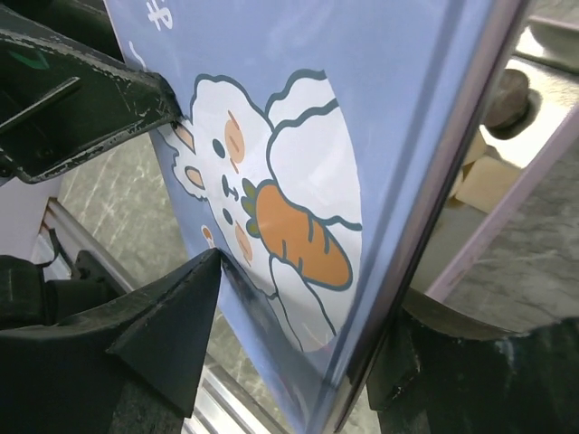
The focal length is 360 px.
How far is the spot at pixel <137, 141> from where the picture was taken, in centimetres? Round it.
I'd estimate 47 cm.
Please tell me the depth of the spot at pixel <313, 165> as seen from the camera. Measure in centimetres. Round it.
7 cm from the camera.
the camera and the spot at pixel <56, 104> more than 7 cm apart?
yep
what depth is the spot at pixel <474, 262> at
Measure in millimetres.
It's about 203 mm away.
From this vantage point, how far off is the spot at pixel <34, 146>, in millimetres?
Maybe 145 mm.
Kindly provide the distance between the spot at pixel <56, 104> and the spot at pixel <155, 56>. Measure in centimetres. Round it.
Just about 5 cm.
